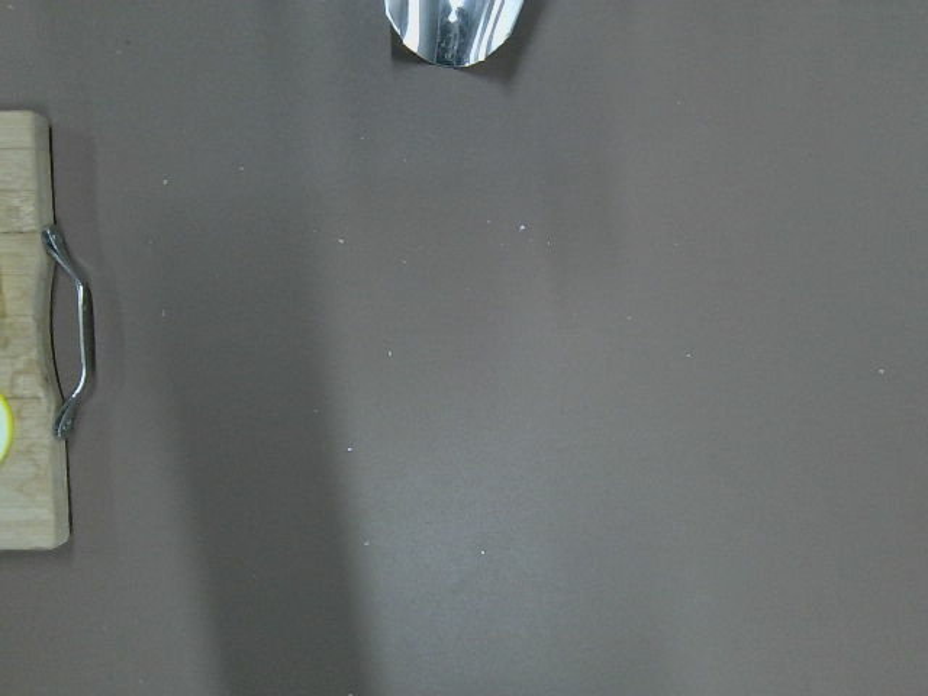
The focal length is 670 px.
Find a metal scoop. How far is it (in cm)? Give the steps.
Position in the image: (450, 32)
Edge pixels: (399, 34), (509, 34)
Size in the image = 509 - 399 = 110 px
Physical size ≈ 5.9 cm
Depth = focal length * physical size / size in the image = 670 * 5.9 / 110 = 35.9 cm
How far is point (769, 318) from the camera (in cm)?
38.8
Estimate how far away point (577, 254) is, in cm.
38.3
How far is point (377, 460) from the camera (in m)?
0.388
